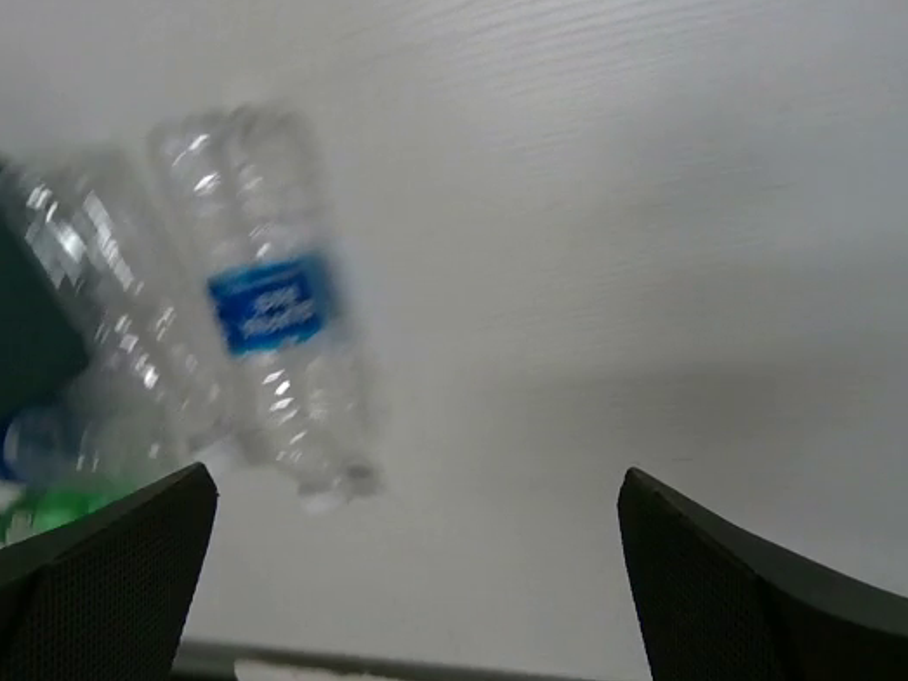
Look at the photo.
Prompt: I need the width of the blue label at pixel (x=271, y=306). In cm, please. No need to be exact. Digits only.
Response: 6

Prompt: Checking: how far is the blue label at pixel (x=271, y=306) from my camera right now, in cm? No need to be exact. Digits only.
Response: 35

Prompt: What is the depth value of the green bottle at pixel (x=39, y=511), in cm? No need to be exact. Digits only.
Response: 50

